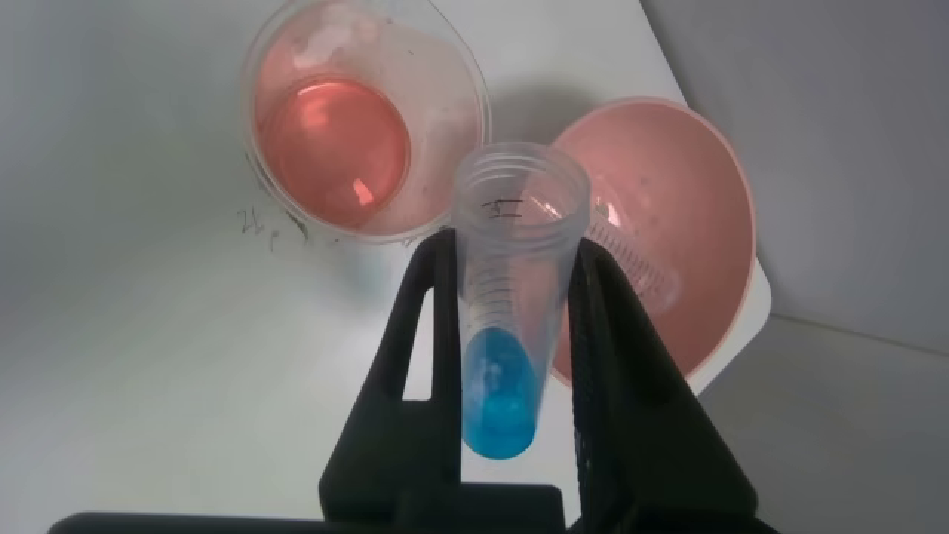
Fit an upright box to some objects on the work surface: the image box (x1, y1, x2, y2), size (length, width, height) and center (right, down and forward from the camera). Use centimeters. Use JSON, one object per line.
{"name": "pink bowl", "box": [555, 98, 755, 375], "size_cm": [14.5, 8.1, 7.1], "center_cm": [9.8, -2.9, 28.1]}

